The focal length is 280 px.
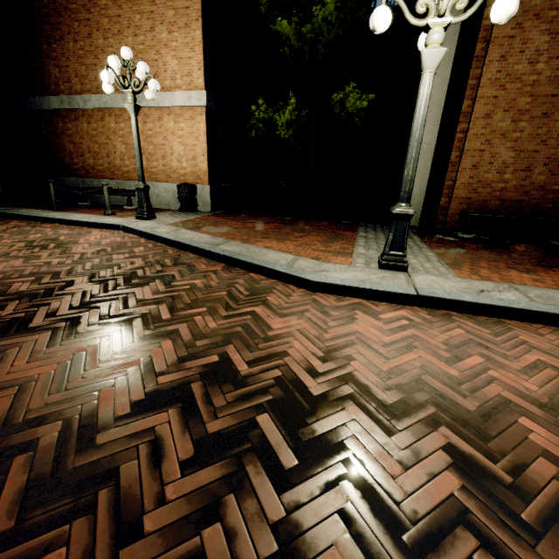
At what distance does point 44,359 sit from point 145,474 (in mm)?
1361

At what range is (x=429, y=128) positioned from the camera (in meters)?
7.77

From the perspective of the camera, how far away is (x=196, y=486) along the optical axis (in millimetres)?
1248

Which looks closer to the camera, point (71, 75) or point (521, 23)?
point (521, 23)

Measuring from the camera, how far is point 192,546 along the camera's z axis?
3.44ft

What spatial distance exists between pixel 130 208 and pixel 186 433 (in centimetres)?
968

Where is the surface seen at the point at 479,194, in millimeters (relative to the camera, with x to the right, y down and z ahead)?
(5250, -2230, 7320)

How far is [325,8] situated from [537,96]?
5664 mm

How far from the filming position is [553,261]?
502cm

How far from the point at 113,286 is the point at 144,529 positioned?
2838mm

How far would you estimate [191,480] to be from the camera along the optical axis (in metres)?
1.27

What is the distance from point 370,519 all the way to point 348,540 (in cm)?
13

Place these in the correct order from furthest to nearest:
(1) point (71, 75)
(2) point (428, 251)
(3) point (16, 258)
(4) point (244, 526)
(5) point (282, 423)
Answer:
1. (1) point (71, 75)
2. (2) point (428, 251)
3. (3) point (16, 258)
4. (5) point (282, 423)
5. (4) point (244, 526)

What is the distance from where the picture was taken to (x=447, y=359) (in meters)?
2.25

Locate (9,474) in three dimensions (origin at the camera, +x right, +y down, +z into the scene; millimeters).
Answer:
(-1220, 881, 1262)

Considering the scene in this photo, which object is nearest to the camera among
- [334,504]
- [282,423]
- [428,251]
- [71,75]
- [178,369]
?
[334,504]

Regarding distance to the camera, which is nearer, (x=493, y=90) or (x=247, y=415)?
(x=247, y=415)

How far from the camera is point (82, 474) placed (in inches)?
50.4

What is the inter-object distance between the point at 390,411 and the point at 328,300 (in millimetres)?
1630

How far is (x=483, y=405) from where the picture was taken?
5.88ft

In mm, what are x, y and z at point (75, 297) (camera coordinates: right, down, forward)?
(-2210, 194, 3029)

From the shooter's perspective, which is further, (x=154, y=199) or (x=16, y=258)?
(x=154, y=199)

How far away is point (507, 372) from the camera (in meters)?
2.12
